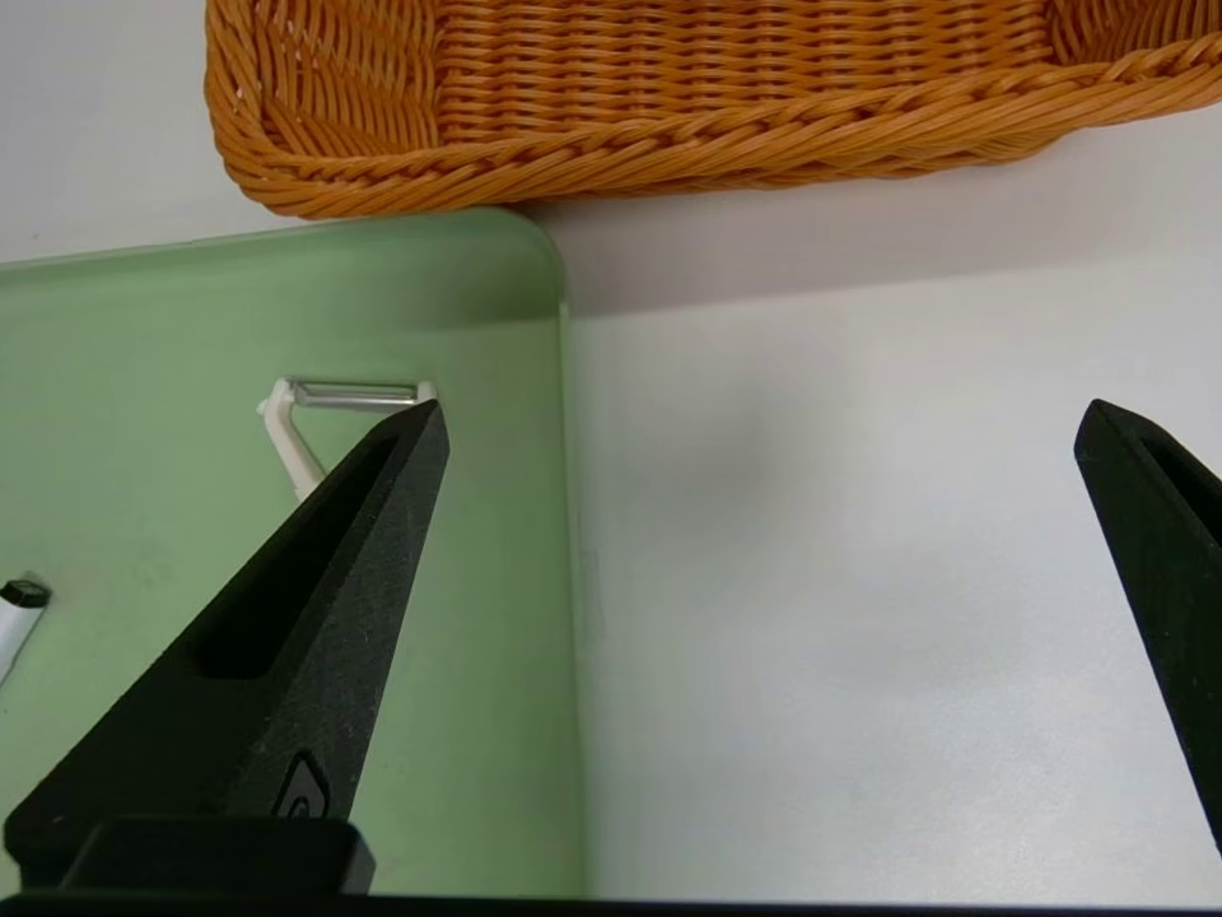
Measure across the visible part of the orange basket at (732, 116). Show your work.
Physical size ≈ 26.6 cm
Edges: (208, 110), (1190, 110)
Size in pixels = 1190 - 208 = 982 px
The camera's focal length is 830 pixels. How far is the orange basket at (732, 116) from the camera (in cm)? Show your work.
Distance = focal length × physical size / size in pixels = 830 × 26.6 / 982 = 22.5 cm
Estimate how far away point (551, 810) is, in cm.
27.6
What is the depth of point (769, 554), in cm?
28.3
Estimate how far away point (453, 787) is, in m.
0.281
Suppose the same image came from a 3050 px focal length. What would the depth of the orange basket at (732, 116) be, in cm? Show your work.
Distance = focal length × physical size / size in pixels = 3050 × 26.6 / 982 = 82.6 cm
